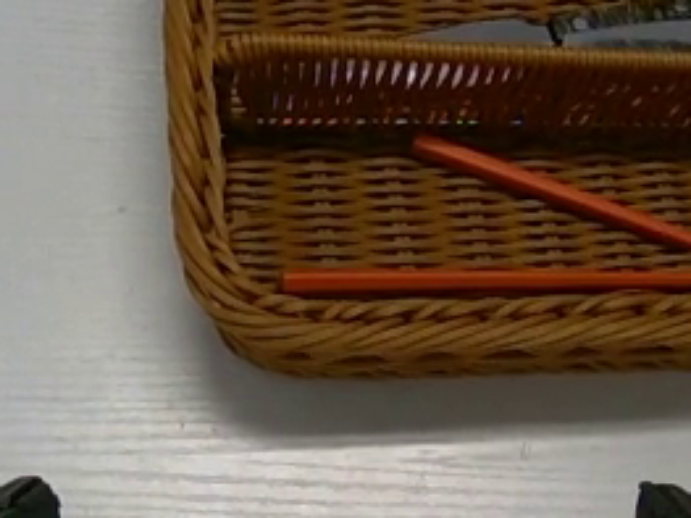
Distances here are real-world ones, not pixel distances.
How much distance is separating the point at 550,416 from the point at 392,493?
66mm

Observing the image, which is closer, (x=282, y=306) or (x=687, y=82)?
(x=282, y=306)

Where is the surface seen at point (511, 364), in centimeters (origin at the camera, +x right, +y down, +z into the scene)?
(5.9, 3.8, 36.7)

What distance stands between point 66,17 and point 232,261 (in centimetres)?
15.8

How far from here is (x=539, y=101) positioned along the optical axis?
1.271ft

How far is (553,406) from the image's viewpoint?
1.227 ft

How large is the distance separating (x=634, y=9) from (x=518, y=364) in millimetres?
162

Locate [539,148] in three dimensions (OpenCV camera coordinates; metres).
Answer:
(0.077, -0.043, 0.412)

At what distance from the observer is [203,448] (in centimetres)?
35.3

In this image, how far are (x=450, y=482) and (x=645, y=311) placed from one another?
90mm

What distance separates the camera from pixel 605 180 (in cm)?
41.1

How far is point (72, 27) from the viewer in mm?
417

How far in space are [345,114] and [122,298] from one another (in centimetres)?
10.5

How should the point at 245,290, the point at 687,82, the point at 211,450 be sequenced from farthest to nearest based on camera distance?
the point at 687,82 > the point at 211,450 > the point at 245,290

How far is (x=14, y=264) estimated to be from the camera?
1.225 ft

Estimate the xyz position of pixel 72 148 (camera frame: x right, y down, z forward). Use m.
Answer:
(-0.101, -0.040, 0.395)

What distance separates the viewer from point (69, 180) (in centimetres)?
39.0

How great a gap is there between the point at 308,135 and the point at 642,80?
124mm

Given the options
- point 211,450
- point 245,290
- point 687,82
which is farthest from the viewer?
point 687,82

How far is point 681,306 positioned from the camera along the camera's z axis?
33.1 cm

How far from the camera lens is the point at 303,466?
1.161ft

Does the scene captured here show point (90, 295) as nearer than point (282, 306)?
No
